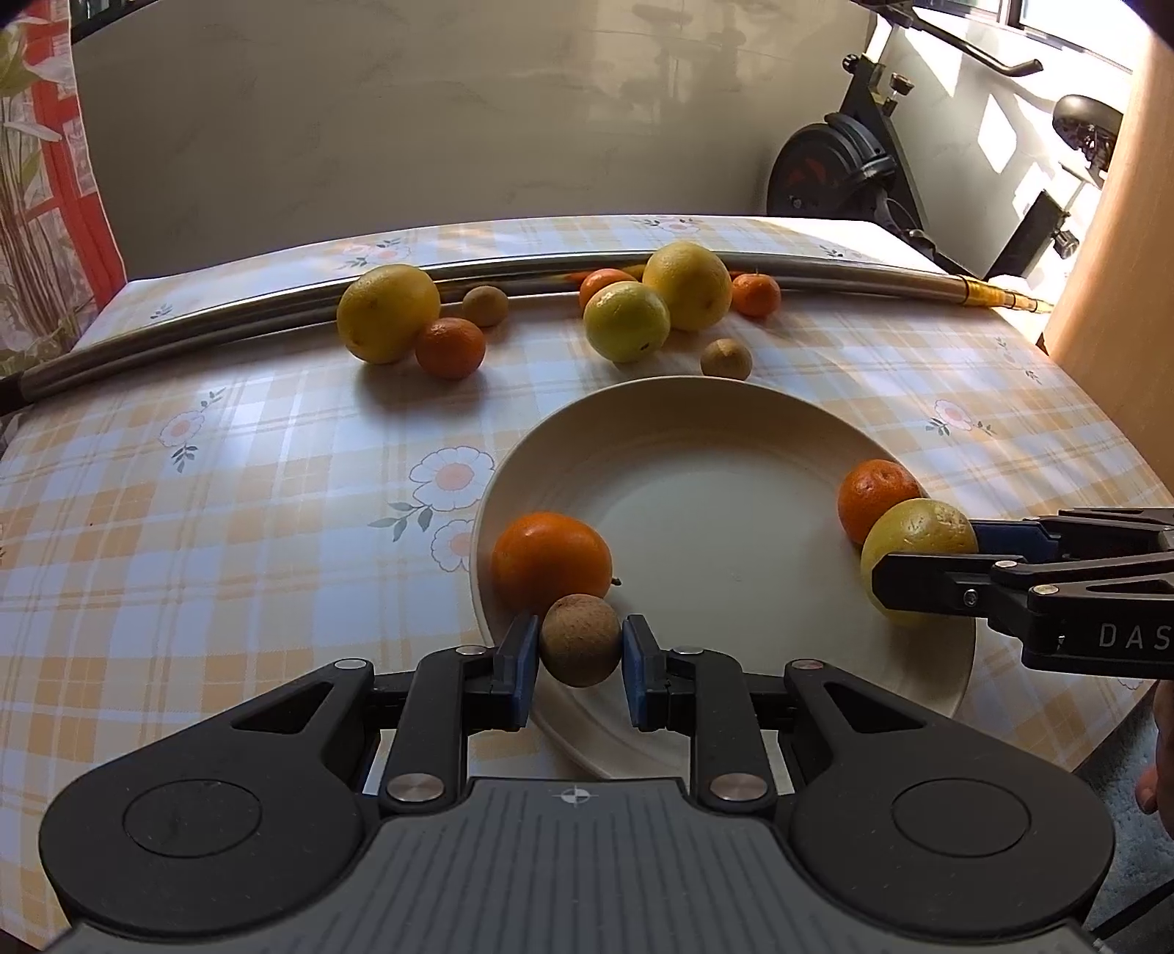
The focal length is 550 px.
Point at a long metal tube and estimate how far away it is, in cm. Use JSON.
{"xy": [307, 306], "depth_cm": 31.5}
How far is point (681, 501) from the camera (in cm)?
23.6
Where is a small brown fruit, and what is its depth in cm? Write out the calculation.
Location: (580, 627)
Edge pixels: (580, 594), (580, 687)
Size in pixels = 687 - 594 = 93 px
Actual size ≈ 2.5 cm
Depth = focal length × actual size / size in pixels = 550 × 2.5 / 93 = 14.8 cm
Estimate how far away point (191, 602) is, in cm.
18.9
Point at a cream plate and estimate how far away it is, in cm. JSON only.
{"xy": [706, 485], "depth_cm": 24.3}
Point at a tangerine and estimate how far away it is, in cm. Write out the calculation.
Location: (548, 558)
Edge pixels: (492, 578), (604, 543)
Size in pixels = √((604 - 492)² + (578 - 543)²) = 117 px
Actual size ≈ 3.9 cm
Depth = focal length × actual size / size in pixels = 550 × 3.9 / 117 = 18.3 cm
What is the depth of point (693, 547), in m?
0.220
